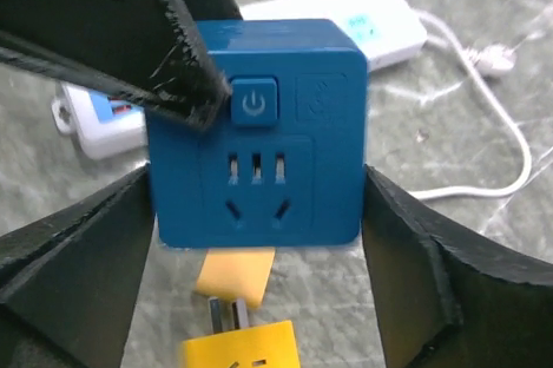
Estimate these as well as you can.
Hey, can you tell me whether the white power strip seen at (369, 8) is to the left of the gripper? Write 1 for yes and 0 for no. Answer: 0
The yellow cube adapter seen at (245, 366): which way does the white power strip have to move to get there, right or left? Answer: Left.
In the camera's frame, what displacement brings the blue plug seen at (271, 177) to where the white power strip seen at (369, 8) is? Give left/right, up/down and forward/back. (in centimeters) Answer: Right: 8.6 cm, then up: 11.5 cm, then forward: 28.3 cm.
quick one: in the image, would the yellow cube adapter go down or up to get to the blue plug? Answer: Up.
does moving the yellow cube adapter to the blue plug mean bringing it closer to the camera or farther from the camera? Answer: Closer.
